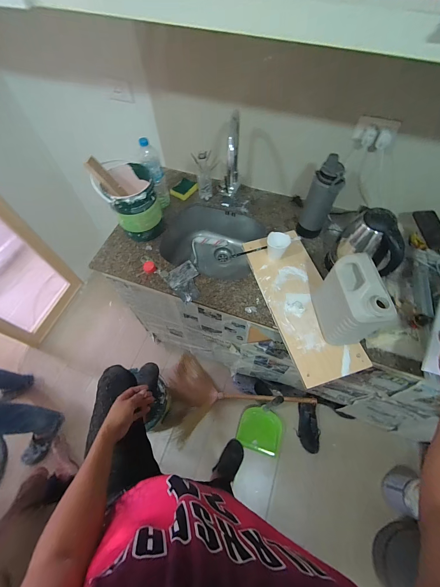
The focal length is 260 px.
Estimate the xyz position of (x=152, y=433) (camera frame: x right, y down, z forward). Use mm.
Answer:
(-389, 803, 1468)

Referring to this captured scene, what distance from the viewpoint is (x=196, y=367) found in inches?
64.92

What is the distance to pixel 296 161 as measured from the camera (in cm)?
98.2

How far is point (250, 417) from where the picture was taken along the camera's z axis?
1.47 meters

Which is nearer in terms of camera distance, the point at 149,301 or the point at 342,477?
the point at 149,301

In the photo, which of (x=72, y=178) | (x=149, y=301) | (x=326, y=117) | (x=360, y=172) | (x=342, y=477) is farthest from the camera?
(x=72, y=178)

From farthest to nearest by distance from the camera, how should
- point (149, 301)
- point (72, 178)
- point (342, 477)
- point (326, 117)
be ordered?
point (72, 178), point (342, 477), point (149, 301), point (326, 117)

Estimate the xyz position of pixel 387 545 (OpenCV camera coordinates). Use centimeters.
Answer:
(76.7, 115.7, 117.5)

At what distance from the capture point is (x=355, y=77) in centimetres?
70.3

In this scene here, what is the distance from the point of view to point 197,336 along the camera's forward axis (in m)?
1.30

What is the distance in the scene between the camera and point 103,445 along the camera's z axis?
0.54m

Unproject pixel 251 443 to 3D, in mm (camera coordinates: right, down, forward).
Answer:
(176, 841, 1438)

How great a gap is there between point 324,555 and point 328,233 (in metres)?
1.54

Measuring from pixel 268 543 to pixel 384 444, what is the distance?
144.2 centimetres

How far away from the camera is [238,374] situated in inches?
62.10

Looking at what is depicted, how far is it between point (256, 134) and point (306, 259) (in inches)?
20.28

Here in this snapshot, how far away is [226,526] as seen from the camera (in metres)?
0.32

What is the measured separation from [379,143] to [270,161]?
1.256 ft

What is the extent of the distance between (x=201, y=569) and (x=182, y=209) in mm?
1096

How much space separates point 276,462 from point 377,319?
1187 mm

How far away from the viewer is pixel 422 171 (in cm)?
126.4

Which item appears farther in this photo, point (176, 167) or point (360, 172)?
point (176, 167)

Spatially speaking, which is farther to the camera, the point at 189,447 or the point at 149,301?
the point at 189,447
